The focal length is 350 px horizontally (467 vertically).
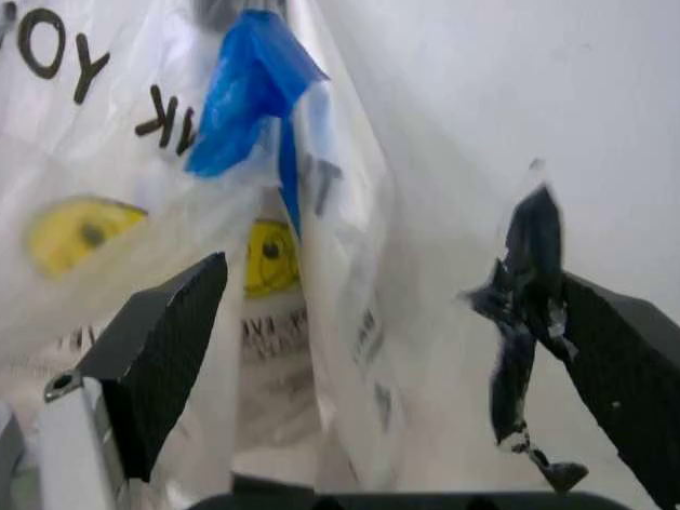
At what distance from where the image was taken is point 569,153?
296mm

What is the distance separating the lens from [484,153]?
0.310 m

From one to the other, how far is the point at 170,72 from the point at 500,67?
0.278m

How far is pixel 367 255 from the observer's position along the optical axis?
25.5cm

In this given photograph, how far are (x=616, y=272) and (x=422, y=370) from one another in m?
0.198

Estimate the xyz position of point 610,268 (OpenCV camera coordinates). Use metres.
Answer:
(0.245, 0.009, 0.320)

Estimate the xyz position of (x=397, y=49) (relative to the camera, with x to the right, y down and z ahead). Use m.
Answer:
(0.048, -0.130, 0.297)

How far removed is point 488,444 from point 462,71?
1.032 feet

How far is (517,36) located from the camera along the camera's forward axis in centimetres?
27.6

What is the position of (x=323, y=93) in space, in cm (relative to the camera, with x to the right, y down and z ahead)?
(-1.2, -8.7, 25.2)

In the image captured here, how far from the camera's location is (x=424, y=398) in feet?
1.366

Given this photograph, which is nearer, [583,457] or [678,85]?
[678,85]

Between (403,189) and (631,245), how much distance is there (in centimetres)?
20.2

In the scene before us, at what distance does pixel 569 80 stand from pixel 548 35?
1.25 inches

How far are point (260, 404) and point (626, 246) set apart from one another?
1.216ft

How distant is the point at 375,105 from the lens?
0.316 meters

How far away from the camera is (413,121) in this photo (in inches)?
12.38

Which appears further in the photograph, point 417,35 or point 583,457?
point 583,457

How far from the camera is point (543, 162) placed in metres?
0.303

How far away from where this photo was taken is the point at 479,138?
1.008ft
